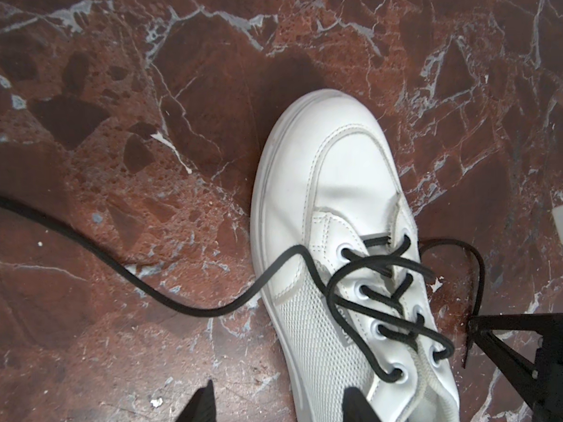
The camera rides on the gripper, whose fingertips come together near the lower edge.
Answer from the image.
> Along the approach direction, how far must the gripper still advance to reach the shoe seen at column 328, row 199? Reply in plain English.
The gripper's remaining advance to be level with the shoe seen at column 328, row 199 is 0.088 meters.
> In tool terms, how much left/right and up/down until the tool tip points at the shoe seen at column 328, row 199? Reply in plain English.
For the TCP to aim directly at the shoe seen at column 328, row 199, the required in-plane correction is 0.027 meters to the right and 0.026 meters up.
